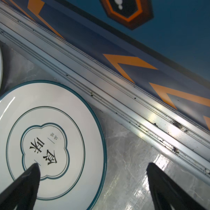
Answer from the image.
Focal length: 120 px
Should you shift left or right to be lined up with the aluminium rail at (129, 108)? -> right
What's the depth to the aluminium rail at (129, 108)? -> 0.187 m
